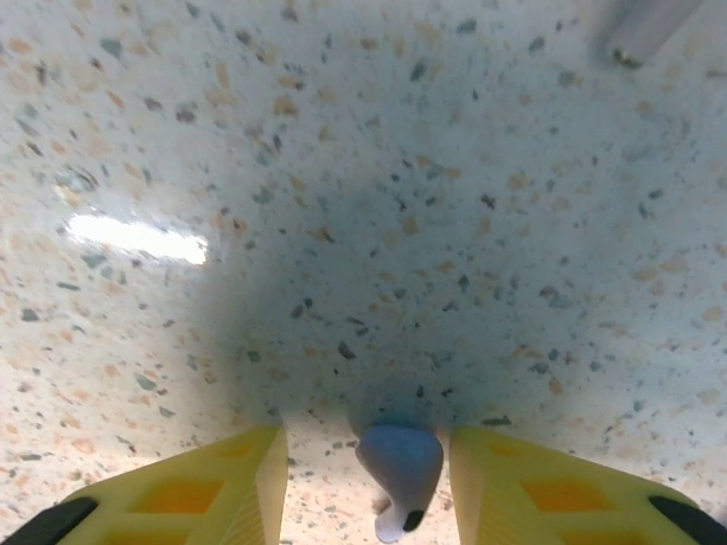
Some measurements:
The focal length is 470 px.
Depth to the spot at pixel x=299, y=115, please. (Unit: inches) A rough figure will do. 3
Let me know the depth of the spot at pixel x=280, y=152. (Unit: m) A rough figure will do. 0.07
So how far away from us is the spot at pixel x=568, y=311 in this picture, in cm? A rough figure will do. 8
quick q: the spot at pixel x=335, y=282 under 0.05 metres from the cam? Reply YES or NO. NO
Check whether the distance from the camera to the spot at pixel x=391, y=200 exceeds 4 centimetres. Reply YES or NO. YES
